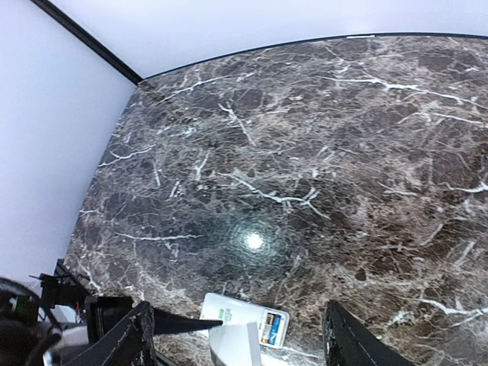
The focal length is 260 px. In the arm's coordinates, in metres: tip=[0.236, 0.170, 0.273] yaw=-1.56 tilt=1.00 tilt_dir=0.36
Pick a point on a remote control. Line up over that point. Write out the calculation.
Remote control: pixel (229, 311)
Where the gripper would land: (335, 303)
Gap right in the picture ≈ -0.153 m
Gap up in the picture ≈ -0.003 m
Picture right, in the arm's axes = (cos(yaw), sin(yaw)) = (cos(-1.56), sin(-1.56)) = (0.011, -1.000)
Picture up, in the arm's axes = (-sin(yaw), cos(yaw)) = (1.000, 0.011)
Move = gap right * picture right + gap up * picture up = -0.153 * (0.011, -1.000) + (-0.003) * (1.000, 0.011) = (-0.005, 0.153) m
Target = tip + move = (0.236, 0.170) + (-0.005, 0.153) = (0.231, 0.323) m
Length of the move = sqrt((-0.005)^2 + 0.153^2) = 0.153 m
Lined up before moving (within 0.02 m)? 0.153 >= 0.02, so no
